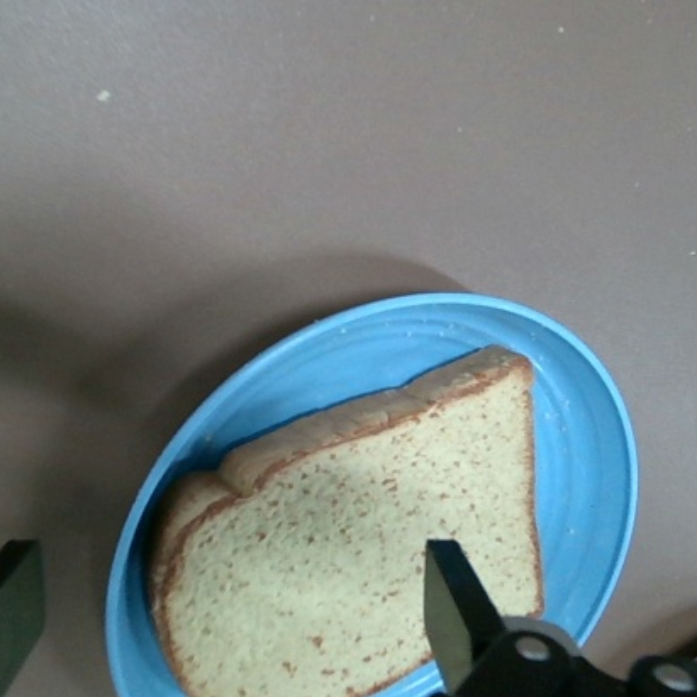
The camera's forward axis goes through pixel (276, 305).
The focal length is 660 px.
In mm, what is the displacement from the camera's optical center to the bread? Use the axes x right, y down, z forward.
[2, 90, 216]
